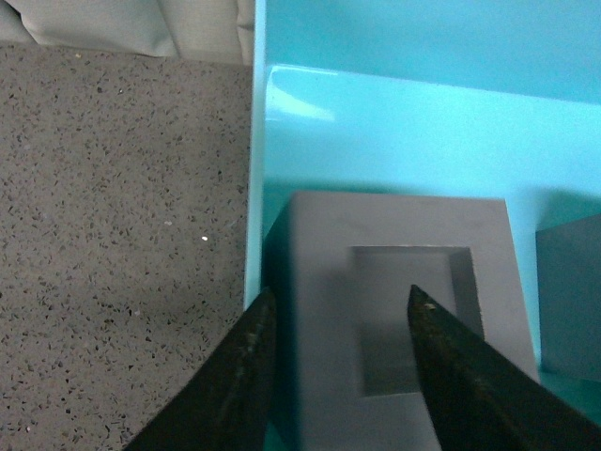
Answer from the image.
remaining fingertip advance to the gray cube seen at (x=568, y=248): 4.1 inches
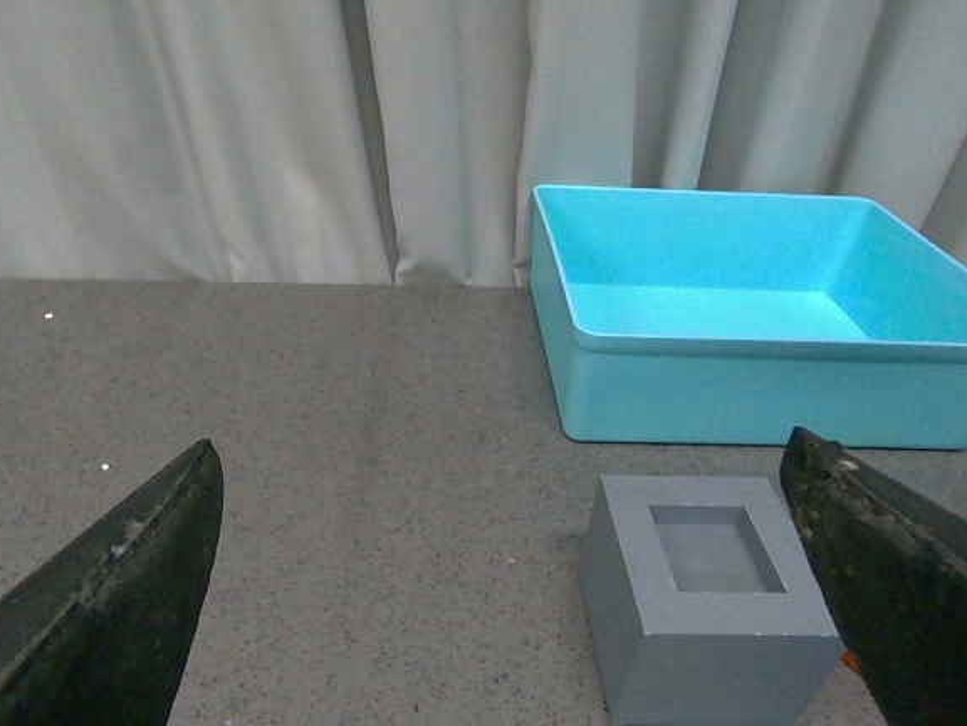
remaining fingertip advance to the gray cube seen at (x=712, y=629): 3.9 inches
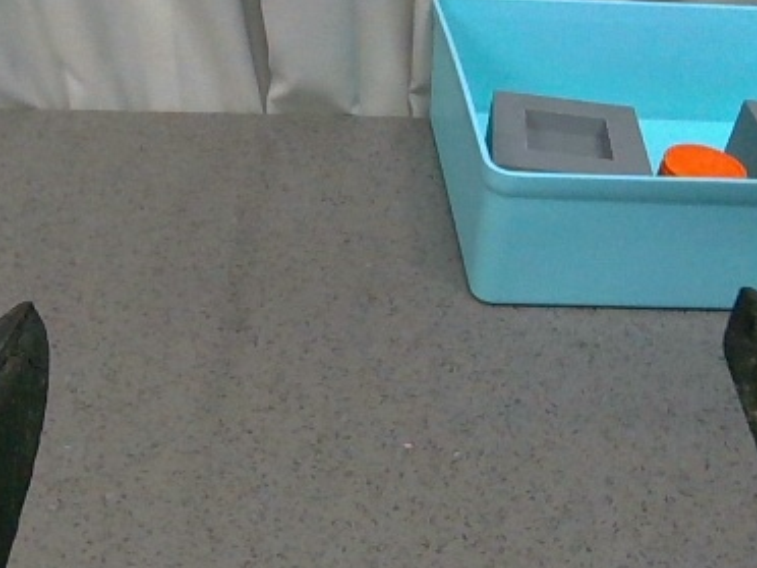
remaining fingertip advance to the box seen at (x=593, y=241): 11.4 inches
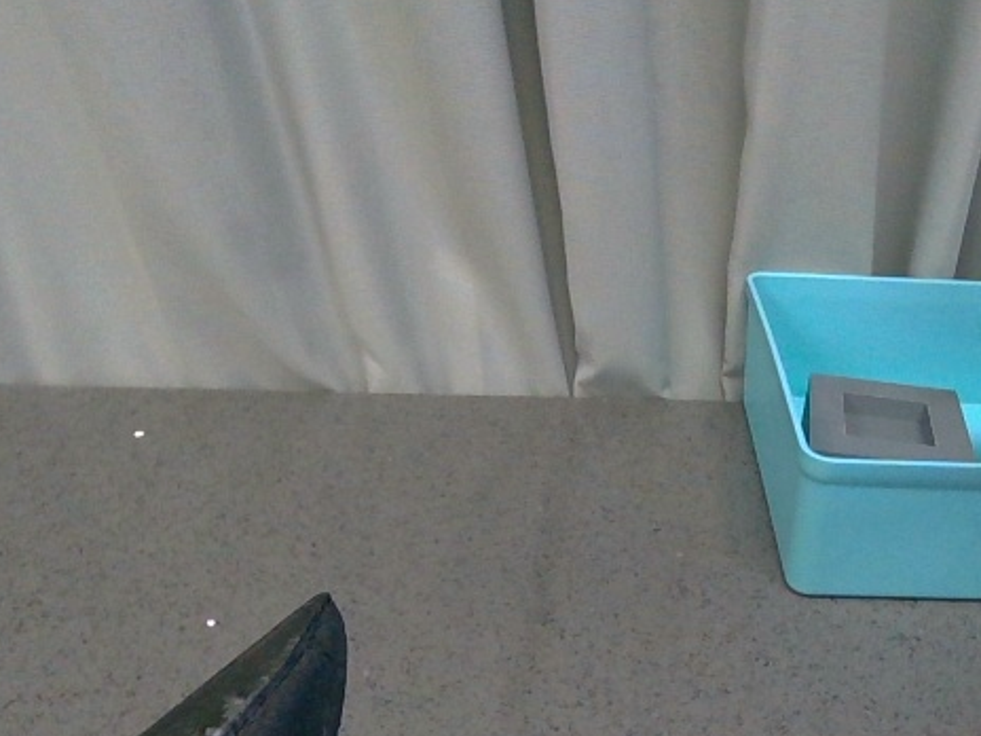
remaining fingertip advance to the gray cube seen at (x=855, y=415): 14.7 inches
